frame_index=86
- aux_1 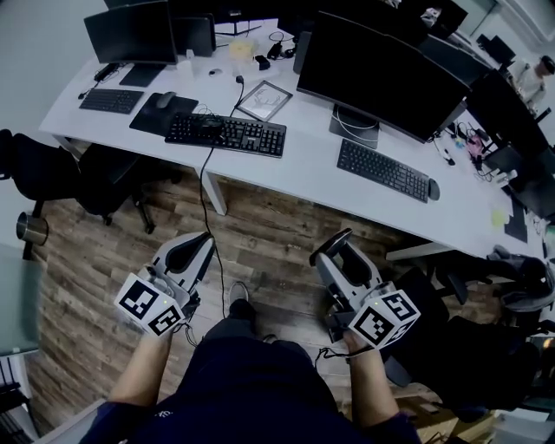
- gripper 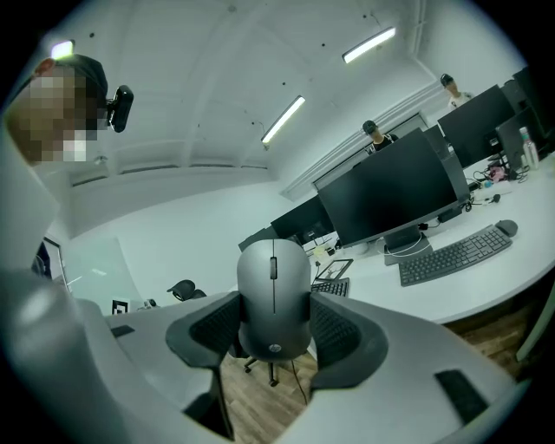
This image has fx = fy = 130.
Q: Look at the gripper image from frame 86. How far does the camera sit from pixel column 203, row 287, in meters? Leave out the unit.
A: 1.80
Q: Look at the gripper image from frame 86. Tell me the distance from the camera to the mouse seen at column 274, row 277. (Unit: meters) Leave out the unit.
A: 0.09
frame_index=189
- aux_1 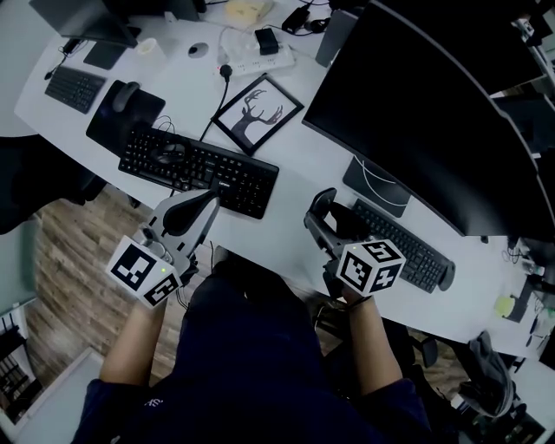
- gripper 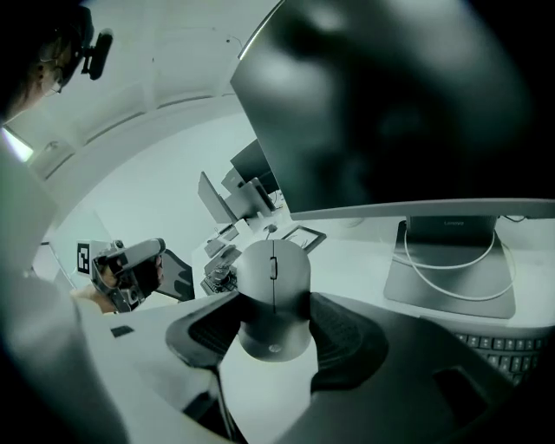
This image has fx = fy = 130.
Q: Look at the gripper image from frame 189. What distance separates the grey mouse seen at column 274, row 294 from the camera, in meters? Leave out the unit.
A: 0.08
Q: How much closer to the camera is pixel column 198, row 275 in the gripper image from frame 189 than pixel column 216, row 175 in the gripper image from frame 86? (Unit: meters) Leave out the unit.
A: 2.22
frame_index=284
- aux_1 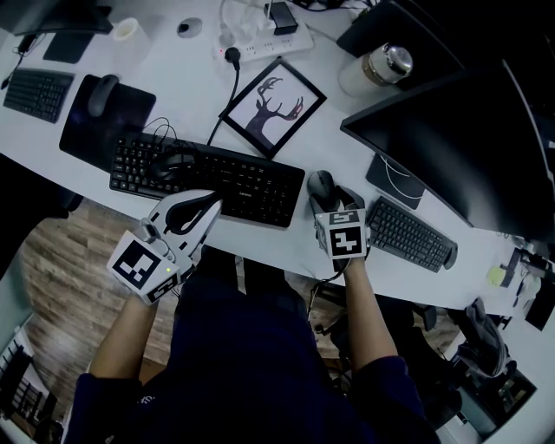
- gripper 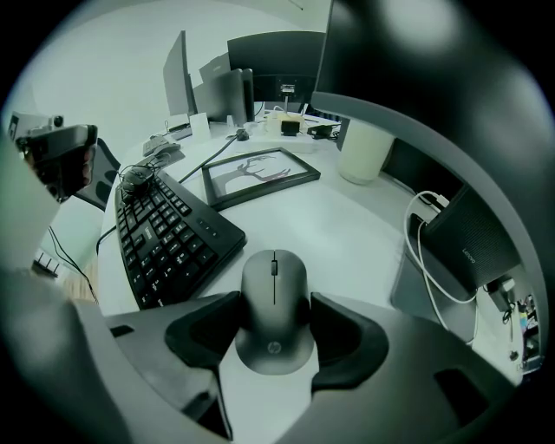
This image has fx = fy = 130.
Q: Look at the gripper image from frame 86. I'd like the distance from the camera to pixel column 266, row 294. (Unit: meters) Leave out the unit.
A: 0.09
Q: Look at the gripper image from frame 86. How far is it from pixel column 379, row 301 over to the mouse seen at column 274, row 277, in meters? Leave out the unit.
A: 0.46
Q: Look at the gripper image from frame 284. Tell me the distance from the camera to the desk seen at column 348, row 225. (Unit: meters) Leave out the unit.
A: 0.17
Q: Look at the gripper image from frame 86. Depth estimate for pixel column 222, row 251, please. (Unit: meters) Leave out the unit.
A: 2.25
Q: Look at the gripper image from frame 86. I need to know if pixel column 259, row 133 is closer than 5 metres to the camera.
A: Yes
